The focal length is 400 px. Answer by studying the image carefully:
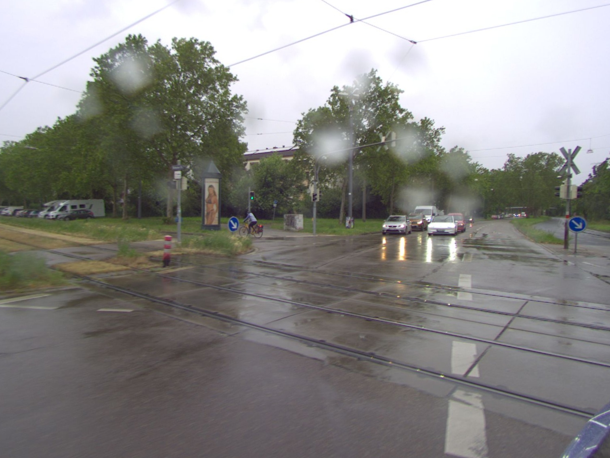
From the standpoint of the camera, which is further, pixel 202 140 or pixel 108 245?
pixel 202 140

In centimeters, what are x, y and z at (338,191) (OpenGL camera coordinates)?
(592, 641, -7120)

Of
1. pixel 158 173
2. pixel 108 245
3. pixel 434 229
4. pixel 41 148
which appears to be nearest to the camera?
pixel 108 245

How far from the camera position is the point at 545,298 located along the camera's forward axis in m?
7.52

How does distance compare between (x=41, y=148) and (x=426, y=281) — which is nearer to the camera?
(x=426, y=281)

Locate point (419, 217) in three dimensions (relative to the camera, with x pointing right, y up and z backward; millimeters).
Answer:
(10381, 1011, -37309)

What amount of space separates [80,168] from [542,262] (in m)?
53.7

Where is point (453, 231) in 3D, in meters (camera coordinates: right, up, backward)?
(10.28, -0.12, -28.48)

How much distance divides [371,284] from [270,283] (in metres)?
2.07

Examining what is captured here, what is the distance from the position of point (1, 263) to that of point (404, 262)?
9.83 meters

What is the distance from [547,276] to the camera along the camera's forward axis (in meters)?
9.62

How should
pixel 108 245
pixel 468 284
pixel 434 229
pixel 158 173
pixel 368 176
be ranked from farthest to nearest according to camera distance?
pixel 368 176, pixel 158 173, pixel 434 229, pixel 108 245, pixel 468 284

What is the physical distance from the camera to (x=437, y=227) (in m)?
28.7

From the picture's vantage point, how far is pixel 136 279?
8.31 m

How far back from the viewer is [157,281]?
813 cm

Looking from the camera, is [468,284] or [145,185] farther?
[145,185]

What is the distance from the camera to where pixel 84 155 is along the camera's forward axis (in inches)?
1671

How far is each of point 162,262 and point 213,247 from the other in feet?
10.1

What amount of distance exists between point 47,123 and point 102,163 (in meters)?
41.8

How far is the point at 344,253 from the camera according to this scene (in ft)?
45.1

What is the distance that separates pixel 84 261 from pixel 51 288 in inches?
114

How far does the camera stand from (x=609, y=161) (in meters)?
40.4

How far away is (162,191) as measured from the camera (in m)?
55.8
